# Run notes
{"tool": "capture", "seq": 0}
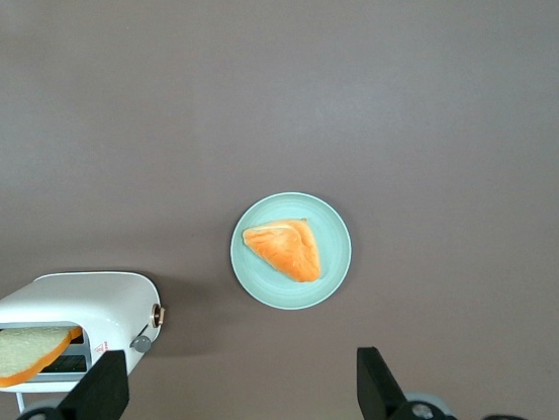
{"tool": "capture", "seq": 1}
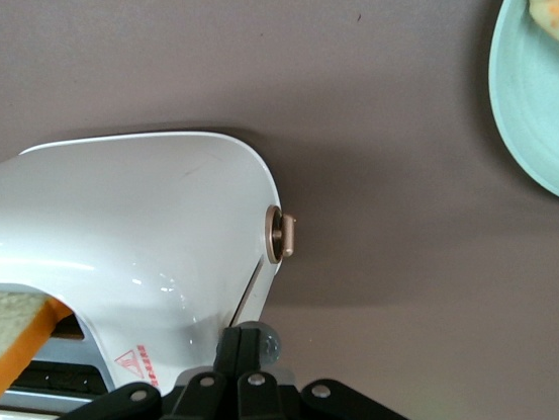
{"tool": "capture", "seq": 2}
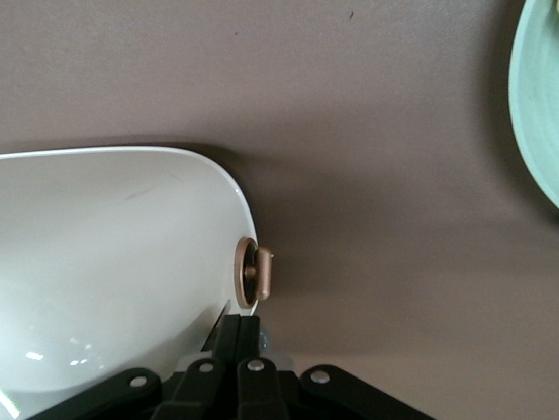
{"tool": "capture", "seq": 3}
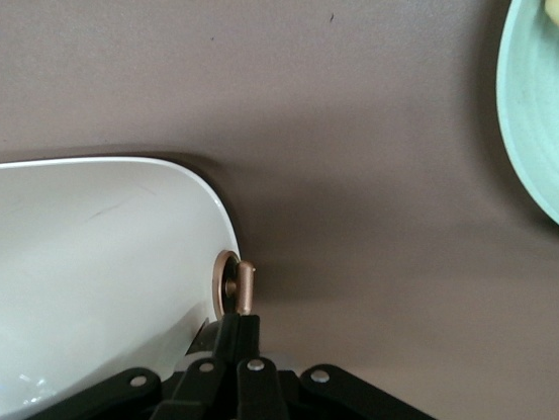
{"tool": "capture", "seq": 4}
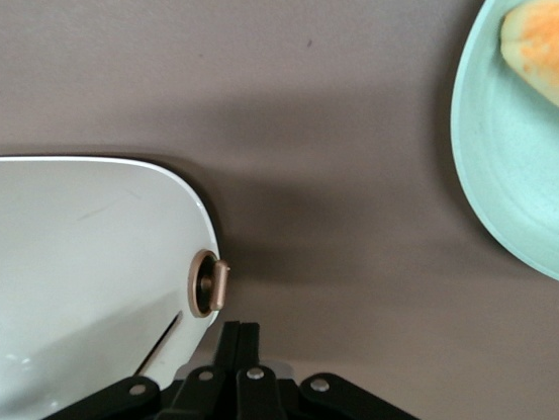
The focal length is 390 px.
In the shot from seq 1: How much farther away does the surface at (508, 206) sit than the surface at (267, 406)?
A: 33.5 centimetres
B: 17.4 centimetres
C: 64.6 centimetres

B

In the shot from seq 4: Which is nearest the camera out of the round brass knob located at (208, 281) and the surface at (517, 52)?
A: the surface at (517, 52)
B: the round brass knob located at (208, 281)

A

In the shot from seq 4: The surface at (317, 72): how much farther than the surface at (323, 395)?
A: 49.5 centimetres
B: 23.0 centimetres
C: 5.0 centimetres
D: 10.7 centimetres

D

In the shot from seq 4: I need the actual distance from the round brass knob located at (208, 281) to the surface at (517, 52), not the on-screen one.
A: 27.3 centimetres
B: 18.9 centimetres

B

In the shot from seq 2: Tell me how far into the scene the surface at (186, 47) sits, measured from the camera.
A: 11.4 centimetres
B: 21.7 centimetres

B

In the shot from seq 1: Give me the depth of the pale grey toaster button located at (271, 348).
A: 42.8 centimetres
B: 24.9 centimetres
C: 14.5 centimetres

C

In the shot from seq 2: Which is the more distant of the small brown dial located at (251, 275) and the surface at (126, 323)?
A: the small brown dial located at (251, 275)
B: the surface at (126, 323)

A

